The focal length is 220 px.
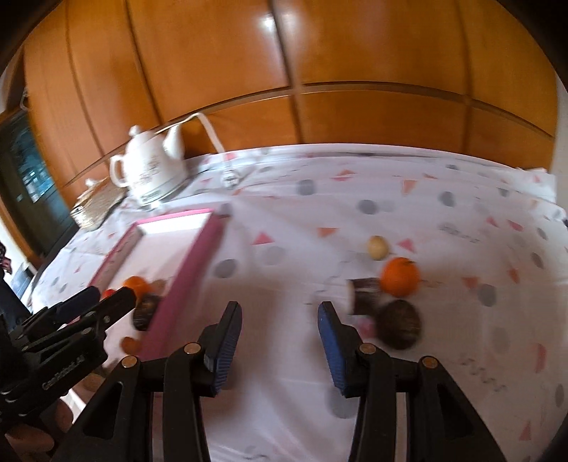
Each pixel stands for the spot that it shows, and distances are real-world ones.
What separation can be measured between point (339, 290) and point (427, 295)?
0.303ft

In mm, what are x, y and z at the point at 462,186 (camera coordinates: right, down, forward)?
(294, -98, 247)

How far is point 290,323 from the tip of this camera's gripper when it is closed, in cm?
6.7

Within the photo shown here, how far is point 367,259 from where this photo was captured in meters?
0.225

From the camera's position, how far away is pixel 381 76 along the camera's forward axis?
0.288 metres

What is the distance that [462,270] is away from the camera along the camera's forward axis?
0.595 ft

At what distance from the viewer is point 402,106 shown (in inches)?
12.53

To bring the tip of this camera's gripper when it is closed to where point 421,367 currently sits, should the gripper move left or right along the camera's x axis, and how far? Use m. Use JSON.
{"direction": "right", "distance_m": 0.052}

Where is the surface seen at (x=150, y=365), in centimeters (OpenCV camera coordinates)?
(-5.0, 4.6, 6.6)

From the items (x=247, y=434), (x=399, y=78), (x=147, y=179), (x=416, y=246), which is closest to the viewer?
(x=247, y=434)

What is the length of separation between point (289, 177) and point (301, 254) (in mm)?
188

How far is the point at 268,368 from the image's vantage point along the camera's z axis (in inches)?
6.25

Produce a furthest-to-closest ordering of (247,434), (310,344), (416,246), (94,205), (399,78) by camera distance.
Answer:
(94,205) > (399,78) > (416,246) > (310,344) > (247,434)

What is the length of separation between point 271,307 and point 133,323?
5.68 inches

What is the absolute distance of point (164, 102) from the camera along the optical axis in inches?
16.73

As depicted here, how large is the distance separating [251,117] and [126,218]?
1.233 feet

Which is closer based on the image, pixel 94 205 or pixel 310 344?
pixel 310 344

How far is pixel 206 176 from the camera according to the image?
0.478 meters

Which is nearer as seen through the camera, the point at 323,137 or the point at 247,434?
the point at 247,434

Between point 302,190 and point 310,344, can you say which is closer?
point 310,344

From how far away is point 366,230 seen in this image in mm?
257

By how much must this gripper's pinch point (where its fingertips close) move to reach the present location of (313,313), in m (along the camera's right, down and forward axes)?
(0.031, 0.023, 0.062)

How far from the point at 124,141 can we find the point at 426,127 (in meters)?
0.858

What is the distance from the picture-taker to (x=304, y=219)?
0.288 meters

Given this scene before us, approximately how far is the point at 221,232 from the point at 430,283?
269 millimetres

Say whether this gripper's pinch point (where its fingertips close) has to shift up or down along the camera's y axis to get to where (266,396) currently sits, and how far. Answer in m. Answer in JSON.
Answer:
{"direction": "down", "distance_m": 0.078}

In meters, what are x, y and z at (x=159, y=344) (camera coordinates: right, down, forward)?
(-0.115, 0.094, 0.174)
